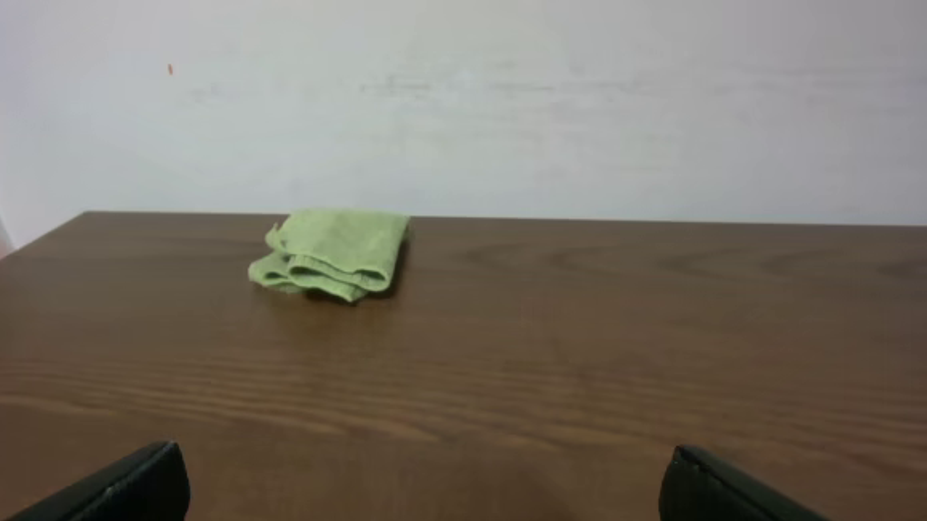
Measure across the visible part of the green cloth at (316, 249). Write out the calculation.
Actual span ≈ 12.6 cm
Endpoints: (266, 242), (394, 261)
Apparent span = sqrt((394 - 266)^2 + (261 - 242)^2) = 129 px
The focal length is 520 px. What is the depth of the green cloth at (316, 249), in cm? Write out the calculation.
Depth = focal length * actual span / apparent span = 520 * 12.6 / 129 = 50.8 cm
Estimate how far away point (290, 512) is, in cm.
28.5
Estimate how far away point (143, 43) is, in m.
0.612
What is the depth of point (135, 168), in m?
0.698
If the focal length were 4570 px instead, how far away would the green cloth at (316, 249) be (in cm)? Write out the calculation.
Depth = focal length * actual span / apparent span = 4570 * 12.6 / 129 = 446.4 cm
